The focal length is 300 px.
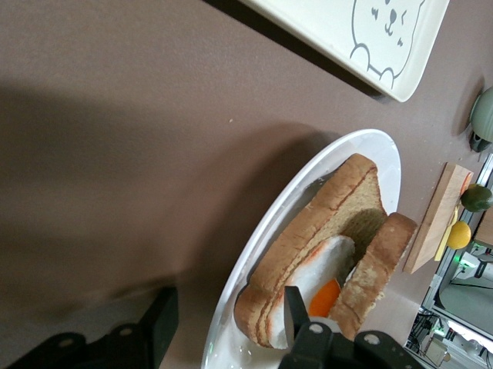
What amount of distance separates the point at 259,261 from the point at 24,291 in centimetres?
11.9

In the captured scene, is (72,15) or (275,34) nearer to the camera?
(72,15)

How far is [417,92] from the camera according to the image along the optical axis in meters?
0.321

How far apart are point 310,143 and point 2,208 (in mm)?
165

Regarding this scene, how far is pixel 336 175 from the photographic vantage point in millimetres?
186

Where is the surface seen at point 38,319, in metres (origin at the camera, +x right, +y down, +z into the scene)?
(-0.077, 0.048, 0.108)

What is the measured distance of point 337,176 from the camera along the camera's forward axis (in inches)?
7.29

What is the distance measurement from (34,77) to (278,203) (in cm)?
9.6

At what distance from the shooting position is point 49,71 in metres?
0.086

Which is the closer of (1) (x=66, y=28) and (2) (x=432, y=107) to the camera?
(1) (x=66, y=28)

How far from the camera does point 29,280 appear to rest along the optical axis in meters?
0.101

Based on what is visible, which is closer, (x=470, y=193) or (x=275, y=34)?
(x=275, y=34)

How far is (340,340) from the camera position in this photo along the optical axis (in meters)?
0.112

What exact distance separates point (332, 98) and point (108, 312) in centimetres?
18.0

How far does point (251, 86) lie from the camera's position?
145mm

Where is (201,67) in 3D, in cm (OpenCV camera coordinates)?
(-1.9, -4.9, 12.1)

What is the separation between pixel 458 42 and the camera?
1.198ft
